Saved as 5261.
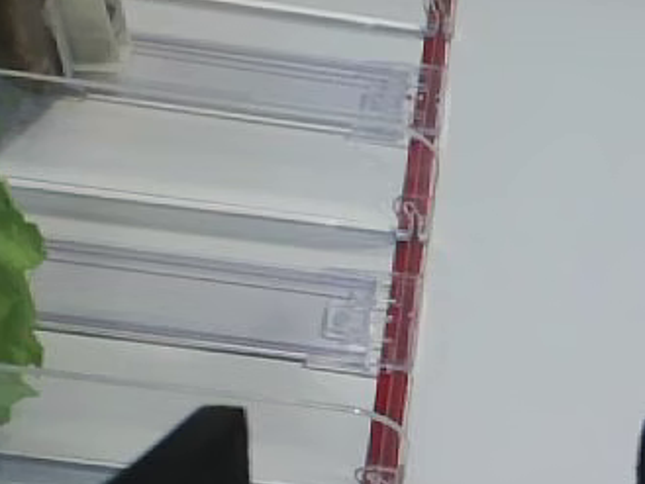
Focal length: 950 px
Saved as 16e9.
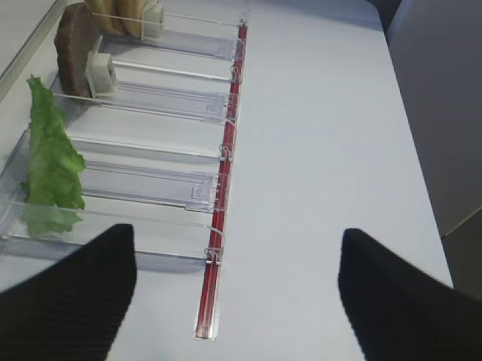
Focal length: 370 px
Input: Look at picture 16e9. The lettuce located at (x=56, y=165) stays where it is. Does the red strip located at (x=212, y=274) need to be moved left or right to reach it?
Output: left
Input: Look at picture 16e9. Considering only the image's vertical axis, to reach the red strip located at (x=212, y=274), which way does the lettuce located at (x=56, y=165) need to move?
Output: down
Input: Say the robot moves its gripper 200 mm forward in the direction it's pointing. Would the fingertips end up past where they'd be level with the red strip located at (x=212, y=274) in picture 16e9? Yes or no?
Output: yes
